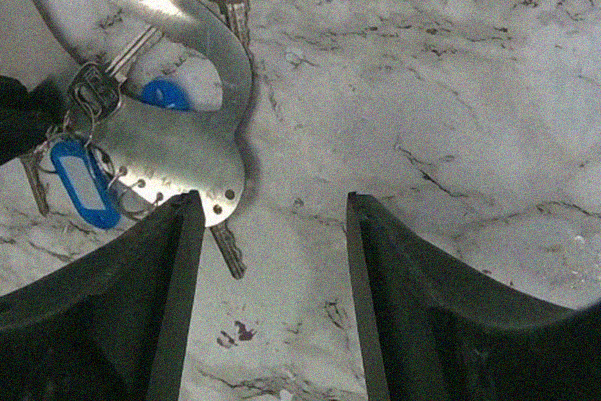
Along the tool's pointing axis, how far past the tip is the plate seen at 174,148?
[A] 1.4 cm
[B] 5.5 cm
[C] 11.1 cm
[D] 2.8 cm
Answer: B
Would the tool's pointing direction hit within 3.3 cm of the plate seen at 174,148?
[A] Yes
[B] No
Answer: B
